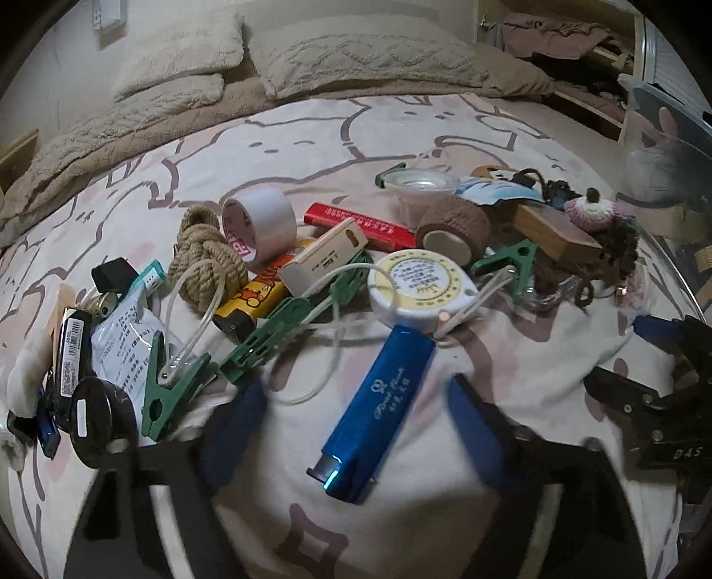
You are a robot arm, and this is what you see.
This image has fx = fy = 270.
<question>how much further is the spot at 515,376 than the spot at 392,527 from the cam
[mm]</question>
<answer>34 mm</answer>
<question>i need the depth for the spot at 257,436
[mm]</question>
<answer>99 mm</answer>
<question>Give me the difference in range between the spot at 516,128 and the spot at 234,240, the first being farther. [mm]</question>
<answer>200 mm</answer>
